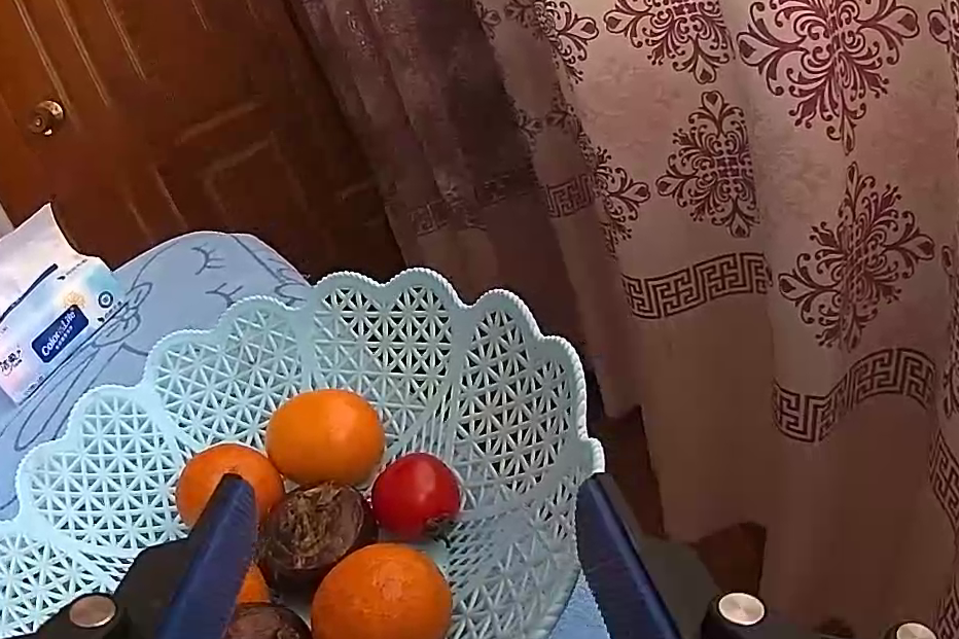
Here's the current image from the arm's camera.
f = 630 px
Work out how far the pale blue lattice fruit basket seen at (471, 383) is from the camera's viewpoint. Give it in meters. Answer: approx. 0.220 m
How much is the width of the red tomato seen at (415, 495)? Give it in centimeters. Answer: approx. 2.8 cm
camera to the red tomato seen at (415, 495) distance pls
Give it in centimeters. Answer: approx. 19.2 cm
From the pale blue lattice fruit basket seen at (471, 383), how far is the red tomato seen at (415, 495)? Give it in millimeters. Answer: approx. 48 mm
